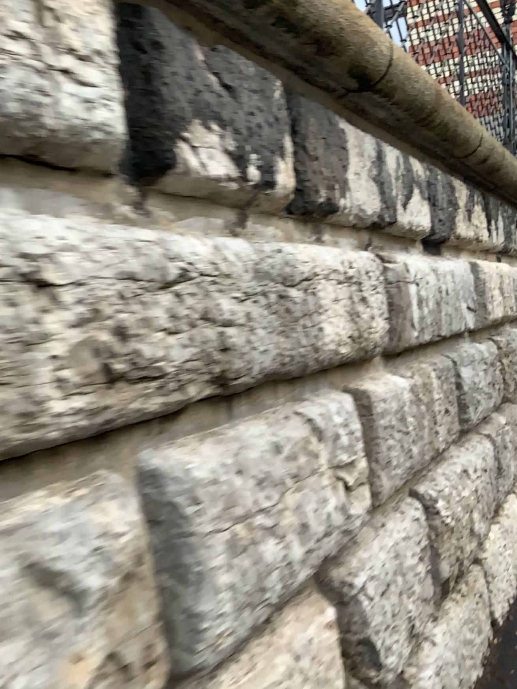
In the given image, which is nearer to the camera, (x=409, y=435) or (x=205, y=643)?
(x=205, y=643)

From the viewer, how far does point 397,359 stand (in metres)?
2.36

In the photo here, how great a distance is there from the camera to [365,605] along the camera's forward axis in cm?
174

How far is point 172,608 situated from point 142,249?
0.62 m

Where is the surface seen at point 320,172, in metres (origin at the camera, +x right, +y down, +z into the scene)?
(0.18, -0.49, 1.81)

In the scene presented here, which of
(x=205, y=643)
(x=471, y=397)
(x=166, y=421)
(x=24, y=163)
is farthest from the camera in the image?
(x=471, y=397)

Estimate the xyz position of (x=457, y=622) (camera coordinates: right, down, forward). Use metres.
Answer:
(0.75, 1.05, 2.42)

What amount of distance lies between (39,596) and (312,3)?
1.35 meters

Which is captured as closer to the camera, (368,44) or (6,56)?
(6,56)

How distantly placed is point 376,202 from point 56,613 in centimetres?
171

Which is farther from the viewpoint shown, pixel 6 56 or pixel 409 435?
pixel 409 435

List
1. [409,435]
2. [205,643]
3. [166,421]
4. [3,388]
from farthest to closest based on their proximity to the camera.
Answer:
[409,435] > [166,421] > [205,643] > [3,388]

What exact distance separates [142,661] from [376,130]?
1.92 m

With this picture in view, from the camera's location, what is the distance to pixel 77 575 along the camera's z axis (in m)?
0.88

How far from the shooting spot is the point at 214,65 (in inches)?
53.3

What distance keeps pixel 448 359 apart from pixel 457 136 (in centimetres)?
97

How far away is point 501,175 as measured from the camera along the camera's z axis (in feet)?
11.3

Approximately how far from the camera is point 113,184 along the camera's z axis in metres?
1.14

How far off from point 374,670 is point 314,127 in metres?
1.52

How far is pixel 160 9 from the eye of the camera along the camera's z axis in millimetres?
1241

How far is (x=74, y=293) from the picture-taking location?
931mm

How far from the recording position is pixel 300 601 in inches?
58.6

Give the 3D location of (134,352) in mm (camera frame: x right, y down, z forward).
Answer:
(-204, 14, 1034)
